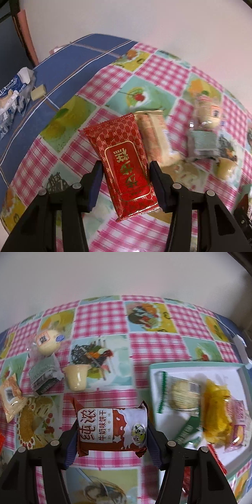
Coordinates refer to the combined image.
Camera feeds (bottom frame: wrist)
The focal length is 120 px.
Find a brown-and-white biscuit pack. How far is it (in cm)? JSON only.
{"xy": [112, 431], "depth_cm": 9.6}
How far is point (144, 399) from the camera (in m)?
0.185
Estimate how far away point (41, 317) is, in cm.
28.2
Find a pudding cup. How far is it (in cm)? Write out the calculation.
Position in the image: (77, 378)
Edges: (76, 364), (76, 391)
Apparent span = 391 − 364 = 27 px
Actual span ≈ 4.1 cm
Distance from the camera = focal length × actual span / apparent span = 120 × 4.1 / 27 = 18.2 cm
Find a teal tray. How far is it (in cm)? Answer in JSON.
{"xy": [151, 376], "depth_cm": 16.4}
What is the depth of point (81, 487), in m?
0.140
